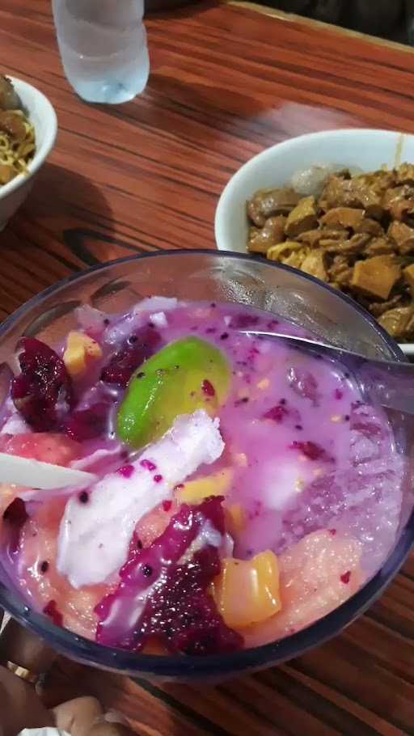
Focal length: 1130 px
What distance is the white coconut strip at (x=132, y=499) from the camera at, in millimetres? around 362 millimetres
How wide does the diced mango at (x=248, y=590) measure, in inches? around 0.8 inches
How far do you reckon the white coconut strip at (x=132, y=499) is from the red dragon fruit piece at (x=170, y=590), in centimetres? around 3.8 centimetres
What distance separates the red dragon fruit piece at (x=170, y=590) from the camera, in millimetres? around 336 millimetres
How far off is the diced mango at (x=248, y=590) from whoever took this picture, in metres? around 0.336 metres
